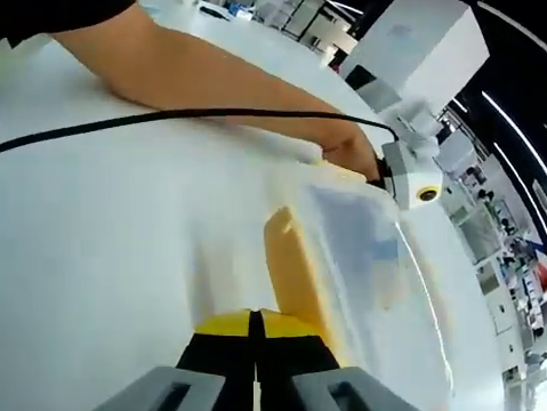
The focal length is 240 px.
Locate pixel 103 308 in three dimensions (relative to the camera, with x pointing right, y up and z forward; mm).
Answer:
(-97, -60, 105)

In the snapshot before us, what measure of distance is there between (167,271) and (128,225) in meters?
0.04

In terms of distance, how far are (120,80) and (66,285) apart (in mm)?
205

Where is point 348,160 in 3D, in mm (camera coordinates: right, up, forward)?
(90, 53, 274)

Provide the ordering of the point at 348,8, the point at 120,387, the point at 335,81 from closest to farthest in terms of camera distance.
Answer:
the point at 120,387
the point at 335,81
the point at 348,8

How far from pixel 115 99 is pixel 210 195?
160 millimetres

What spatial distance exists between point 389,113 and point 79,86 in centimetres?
299.4

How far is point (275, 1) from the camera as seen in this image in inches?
175.62

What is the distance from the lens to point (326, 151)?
0.975 ft

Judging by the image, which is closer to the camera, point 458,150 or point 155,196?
point 155,196

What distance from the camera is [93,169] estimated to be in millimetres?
149

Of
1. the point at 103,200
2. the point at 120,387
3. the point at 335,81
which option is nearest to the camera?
the point at 120,387

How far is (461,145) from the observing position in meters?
1.76

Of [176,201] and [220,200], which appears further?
[220,200]

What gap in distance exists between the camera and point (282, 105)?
0.823ft

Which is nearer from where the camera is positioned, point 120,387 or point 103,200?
point 120,387

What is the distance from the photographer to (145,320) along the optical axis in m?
0.12

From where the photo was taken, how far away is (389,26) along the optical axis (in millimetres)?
2282

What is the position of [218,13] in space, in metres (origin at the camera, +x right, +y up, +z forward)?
(-0.233, 0.885, 0.826)

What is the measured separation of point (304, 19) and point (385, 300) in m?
6.69

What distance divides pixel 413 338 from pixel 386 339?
2.69 inches

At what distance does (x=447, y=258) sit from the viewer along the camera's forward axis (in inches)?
18.61

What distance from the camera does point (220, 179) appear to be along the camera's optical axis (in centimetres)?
22.1
